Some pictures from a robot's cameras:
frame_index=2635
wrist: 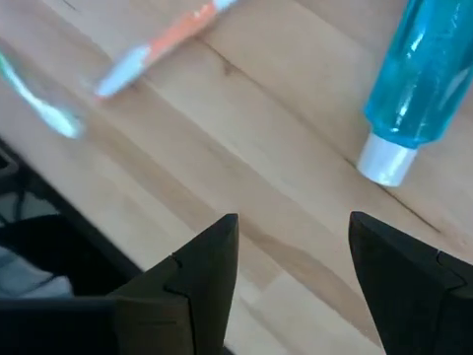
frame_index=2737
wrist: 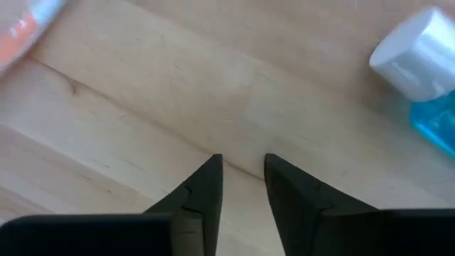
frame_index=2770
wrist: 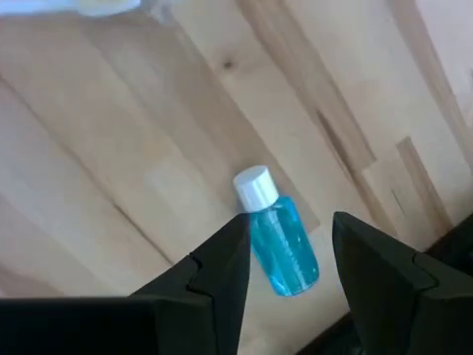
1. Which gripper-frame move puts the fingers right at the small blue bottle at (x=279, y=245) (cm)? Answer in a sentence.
Reaching the small blue bottle at (x=279, y=245) means the fingers travel 0.3 centimeters to the left, 5.6 centimeters down and 7.8 centimeters forward.
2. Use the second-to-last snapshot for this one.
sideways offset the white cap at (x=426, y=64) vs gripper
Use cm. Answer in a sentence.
Measured left/right from the fingertips, the white cap at (x=426, y=64) sits 5.1 centimeters to the right.
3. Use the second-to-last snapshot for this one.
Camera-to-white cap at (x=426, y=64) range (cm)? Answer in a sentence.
The camera sees the white cap at (x=426, y=64) at a depth of 7.0 centimeters.
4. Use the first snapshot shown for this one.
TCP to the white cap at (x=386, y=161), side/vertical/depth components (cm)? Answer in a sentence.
The TCP reaches the white cap at (x=386, y=161) after a tool-frame translation of 4.4 centimeters to the right, 1.1 centimeters up and 4.3 centimeters forward.
